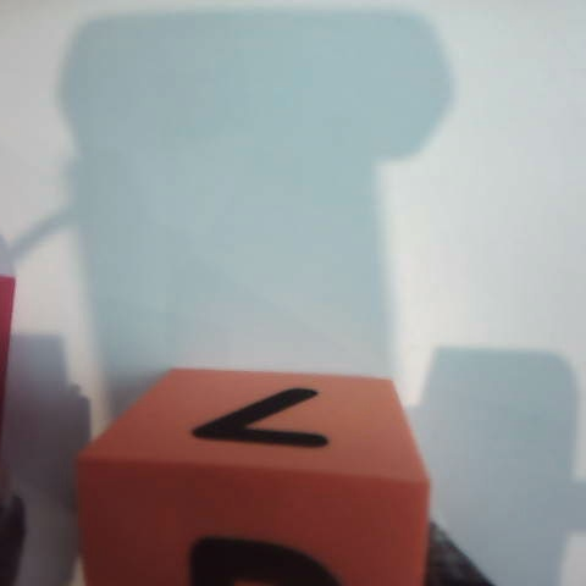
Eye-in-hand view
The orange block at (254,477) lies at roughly 2.9 in from the camera.
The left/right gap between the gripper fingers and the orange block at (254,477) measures 0.3 in to the right.
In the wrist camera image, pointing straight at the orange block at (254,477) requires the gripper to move up.
